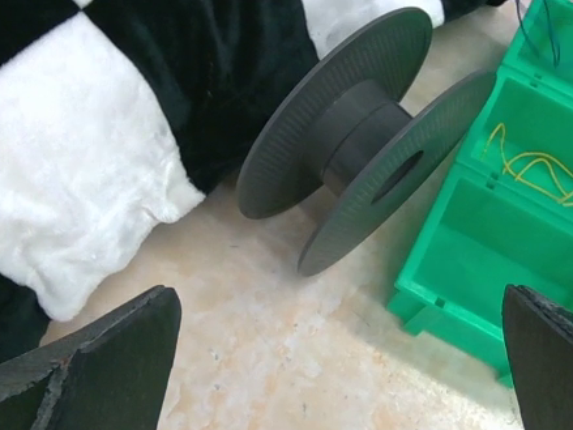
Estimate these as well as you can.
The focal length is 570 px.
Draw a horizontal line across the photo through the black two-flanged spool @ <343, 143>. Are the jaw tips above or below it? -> Below.
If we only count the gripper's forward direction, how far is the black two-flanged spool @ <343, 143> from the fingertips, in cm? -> 21.3 cm.
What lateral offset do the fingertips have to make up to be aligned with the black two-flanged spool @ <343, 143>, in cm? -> 0.3 cm right.
